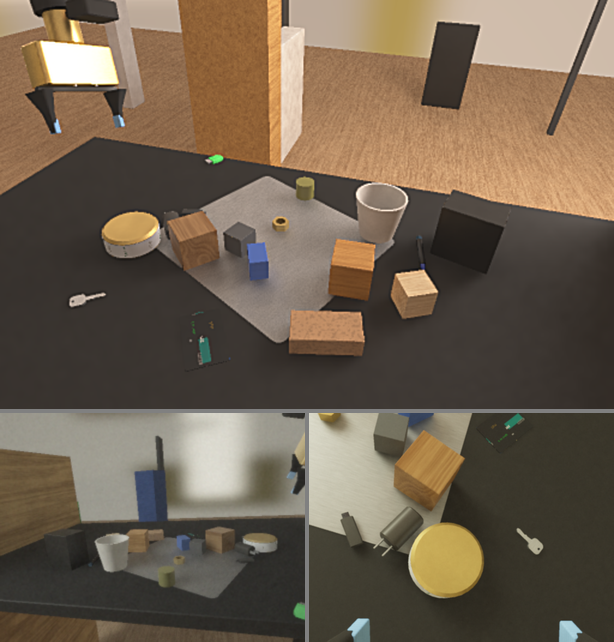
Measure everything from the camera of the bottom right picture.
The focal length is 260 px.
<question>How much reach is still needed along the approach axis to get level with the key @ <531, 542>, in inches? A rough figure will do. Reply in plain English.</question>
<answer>Depth-wise, along the approach, the key @ <531, 542> lies in front of the fingers by 9 inches.</answer>
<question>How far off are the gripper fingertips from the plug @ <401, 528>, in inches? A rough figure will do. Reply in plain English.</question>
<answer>Right now, the plug @ <401, 528> is 7 inches from the gripper tips.</answer>
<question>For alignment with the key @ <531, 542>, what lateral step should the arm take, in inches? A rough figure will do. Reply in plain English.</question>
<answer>The horizontal offset in the image from the tool tip to the key @ <531, 542> is 4 inches to the right.</answer>
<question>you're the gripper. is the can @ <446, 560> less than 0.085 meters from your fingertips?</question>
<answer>No</answer>
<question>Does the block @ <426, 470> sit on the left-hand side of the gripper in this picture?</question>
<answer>Yes</answer>
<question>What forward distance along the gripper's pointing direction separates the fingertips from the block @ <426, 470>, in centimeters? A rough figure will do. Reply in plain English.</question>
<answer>Looking down the gripper's axis, the fingertips are behind the block @ <426, 470> by 16 centimeters.</answer>
